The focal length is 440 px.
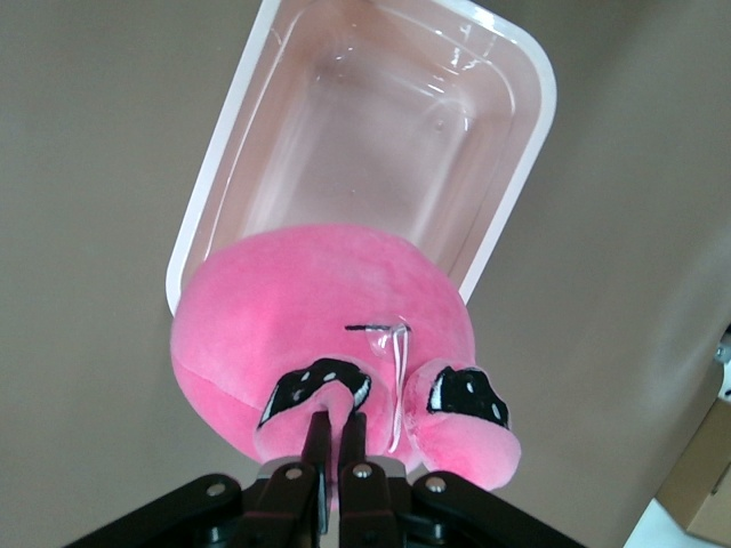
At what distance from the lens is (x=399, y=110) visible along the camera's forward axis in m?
0.468

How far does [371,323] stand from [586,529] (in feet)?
1.953

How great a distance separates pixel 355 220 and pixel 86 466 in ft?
1.472

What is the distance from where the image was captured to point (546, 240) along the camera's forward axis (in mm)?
507

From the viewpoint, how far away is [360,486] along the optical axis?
0.359 feet

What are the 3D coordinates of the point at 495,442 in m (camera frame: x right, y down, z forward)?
(0.048, 0.063, 0.165)

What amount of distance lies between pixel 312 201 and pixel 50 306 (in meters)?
0.317

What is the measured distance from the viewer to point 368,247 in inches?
9.08

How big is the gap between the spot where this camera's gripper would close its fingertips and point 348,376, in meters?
0.022

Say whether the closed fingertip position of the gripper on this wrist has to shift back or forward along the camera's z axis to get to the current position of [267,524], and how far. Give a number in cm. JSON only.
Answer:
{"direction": "back", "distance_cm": 7.5}

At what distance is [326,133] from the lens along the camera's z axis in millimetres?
469

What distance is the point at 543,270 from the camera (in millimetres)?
515

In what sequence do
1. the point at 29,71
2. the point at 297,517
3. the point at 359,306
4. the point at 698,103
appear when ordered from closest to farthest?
the point at 297,517 < the point at 359,306 < the point at 29,71 < the point at 698,103

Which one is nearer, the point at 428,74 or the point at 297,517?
the point at 297,517

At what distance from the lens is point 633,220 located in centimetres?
50.8

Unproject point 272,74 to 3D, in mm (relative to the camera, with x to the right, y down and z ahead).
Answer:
(-80, -169, 369)

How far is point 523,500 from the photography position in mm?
585

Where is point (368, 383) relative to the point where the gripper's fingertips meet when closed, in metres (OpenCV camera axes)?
(0.011, -0.020, 0.002)

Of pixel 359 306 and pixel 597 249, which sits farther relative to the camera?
pixel 597 249

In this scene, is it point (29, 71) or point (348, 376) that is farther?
point (29, 71)

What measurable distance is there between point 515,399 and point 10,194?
61.8 cm

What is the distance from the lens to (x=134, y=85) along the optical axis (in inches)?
17.61

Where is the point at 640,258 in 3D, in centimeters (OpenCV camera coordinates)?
(32.1, -2.0, 51.8)

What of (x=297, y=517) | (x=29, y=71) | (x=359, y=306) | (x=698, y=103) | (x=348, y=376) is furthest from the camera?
(x=698, y=103)

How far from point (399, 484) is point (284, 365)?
9.0cm

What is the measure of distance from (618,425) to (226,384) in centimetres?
55.2

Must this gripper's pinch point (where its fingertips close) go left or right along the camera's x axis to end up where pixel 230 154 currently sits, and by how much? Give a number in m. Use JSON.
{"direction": "left", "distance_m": 0.099}
